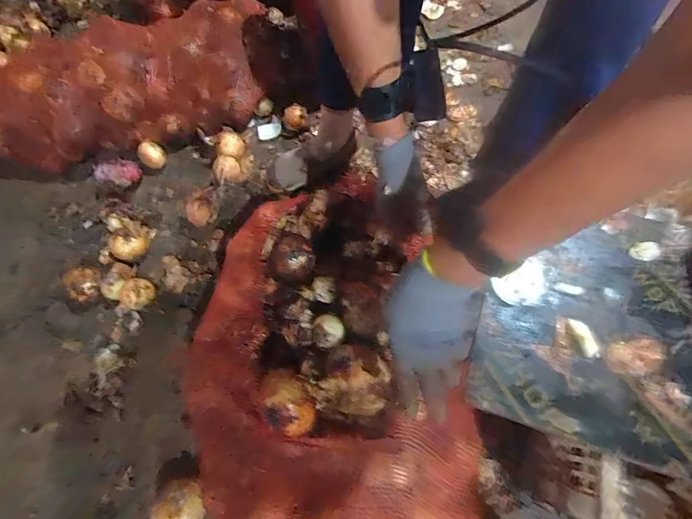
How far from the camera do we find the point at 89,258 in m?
0.847

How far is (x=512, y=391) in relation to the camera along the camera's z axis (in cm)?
39.7

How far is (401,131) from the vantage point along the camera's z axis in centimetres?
40.0

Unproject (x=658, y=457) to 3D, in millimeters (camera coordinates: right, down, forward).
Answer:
(319, 202, 361)

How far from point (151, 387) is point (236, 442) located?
32.2 cm

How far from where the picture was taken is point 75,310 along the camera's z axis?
2.476ft

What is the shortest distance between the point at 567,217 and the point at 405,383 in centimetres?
22.8

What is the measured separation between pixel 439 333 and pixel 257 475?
322 millimetres

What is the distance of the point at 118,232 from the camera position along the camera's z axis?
2.532 feet

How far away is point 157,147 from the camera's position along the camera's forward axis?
87.4 centimetres

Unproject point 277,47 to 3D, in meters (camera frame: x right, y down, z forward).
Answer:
(-0.185, -0.568, 0.950)

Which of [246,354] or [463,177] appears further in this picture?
[463,177]

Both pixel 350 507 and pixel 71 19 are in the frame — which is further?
pixel 71 19

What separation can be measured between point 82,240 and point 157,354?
13.55 inches

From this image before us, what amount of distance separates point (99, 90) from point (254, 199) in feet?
1.410

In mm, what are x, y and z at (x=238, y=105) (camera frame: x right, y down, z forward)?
(-271, -391, 896)

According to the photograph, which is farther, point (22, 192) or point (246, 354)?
point (22, 192)

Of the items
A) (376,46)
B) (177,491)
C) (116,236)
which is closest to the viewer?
(376,46)

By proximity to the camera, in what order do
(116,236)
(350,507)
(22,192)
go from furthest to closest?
(22,192) → (116,236) → (350,507)

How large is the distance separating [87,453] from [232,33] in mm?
993

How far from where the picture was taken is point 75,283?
72.4 centimetres

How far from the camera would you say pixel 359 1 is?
1.062ft

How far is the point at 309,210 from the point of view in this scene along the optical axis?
2.168 feet
